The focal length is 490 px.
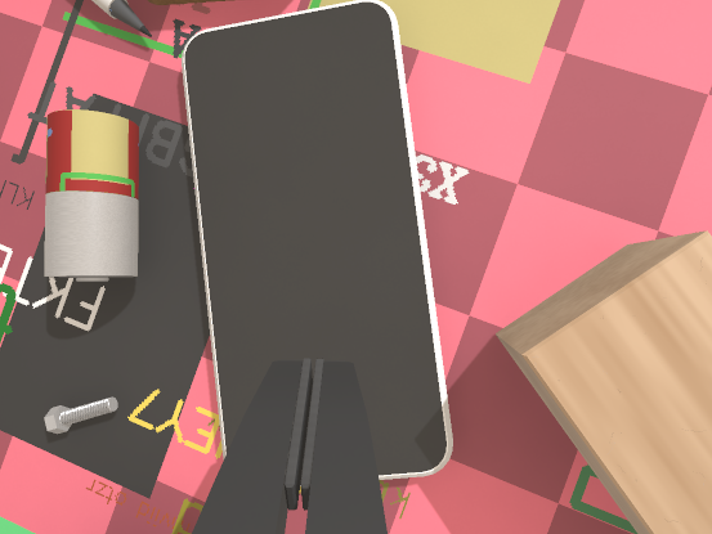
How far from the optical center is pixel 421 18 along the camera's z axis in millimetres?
160

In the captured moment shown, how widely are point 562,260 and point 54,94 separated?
183 mm

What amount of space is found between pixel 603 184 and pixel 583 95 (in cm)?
2.9

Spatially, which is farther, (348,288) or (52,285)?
(52,285)

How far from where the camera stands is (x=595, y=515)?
0.15m

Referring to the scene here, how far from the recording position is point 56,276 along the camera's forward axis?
0.15m

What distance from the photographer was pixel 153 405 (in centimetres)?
16.9

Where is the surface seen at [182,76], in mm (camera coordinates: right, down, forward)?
(-60, -66, 171)

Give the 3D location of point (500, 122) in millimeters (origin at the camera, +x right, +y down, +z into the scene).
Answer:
(46, -46, 155)

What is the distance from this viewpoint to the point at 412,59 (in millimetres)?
160

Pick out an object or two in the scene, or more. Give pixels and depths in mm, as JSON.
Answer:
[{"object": "phone", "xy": [317, 219], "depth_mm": 154}, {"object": "block", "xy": [668, 395], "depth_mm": 105}, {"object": "battery", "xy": [92, 196], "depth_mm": 149}, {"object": "bolt", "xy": [71, 416], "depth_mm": 167}]

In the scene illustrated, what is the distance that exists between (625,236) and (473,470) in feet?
0.28

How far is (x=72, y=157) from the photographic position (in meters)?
0.15

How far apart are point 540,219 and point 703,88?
0.206 ft

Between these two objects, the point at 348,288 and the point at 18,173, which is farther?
the point at 18,173

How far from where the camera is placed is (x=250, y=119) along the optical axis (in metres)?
0.16

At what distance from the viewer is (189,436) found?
16.7cm
